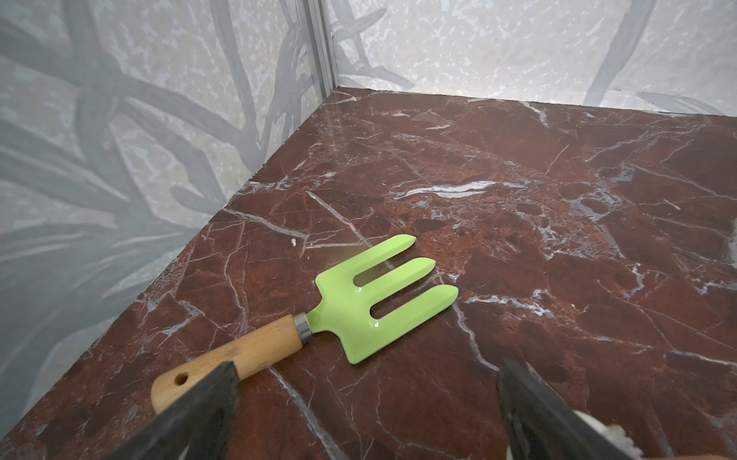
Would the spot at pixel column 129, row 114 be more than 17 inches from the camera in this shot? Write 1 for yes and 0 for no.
0
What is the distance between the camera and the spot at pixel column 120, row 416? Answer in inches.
6.2 inches
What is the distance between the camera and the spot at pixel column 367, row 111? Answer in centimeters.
36.8 centimeters
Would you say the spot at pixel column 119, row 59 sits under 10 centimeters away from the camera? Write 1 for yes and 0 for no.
0
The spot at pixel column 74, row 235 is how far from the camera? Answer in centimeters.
20.3 centimeters
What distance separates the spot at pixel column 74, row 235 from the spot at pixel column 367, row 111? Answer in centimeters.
32.7 centimeters
